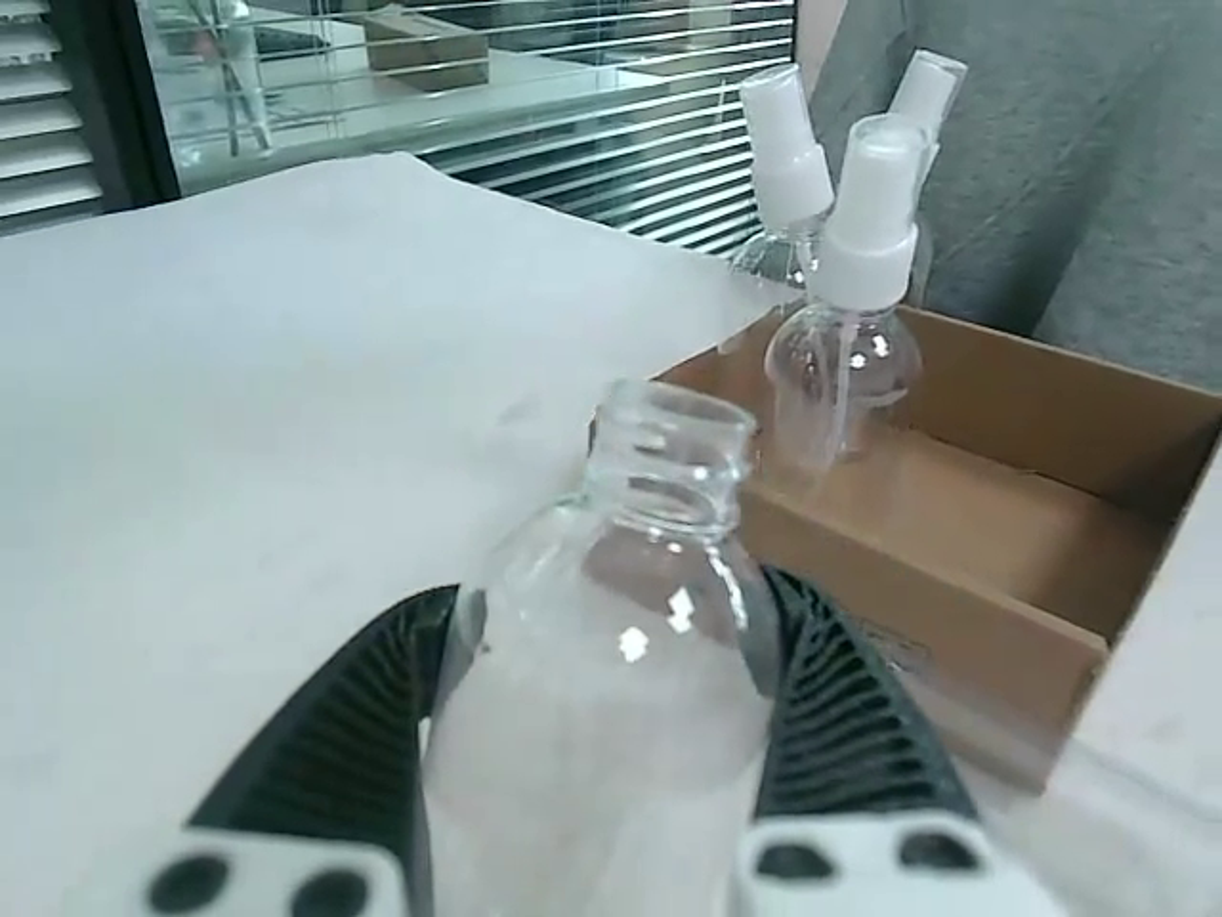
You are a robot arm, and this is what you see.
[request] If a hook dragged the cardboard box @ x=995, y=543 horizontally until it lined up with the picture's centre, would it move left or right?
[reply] Left
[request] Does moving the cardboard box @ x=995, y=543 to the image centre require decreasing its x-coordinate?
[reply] Yes
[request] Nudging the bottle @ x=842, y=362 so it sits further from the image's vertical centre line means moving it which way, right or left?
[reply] Right
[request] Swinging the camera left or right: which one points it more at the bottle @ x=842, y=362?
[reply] Right
